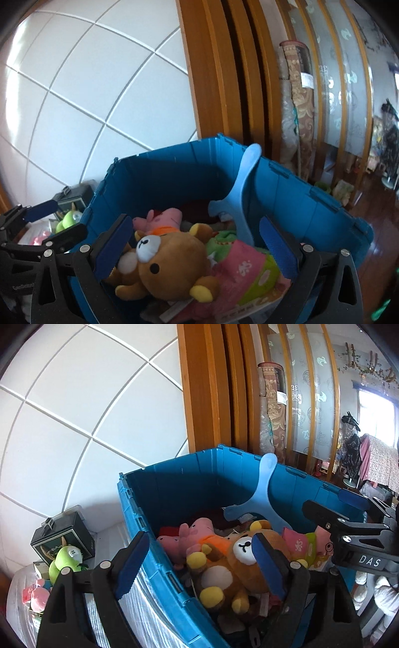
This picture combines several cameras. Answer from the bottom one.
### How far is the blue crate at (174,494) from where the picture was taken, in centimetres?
Looks like 53.7 centimetres.

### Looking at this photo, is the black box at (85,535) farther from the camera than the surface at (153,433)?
No.

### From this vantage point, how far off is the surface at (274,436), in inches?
It's 36.8 inches away.

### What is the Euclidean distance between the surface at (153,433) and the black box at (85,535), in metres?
Close to 0.533 metres.

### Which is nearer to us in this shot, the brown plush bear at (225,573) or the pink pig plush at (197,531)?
The brown plush bear is closest.

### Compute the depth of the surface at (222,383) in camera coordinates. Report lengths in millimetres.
Somewhere near 566 millimetres.

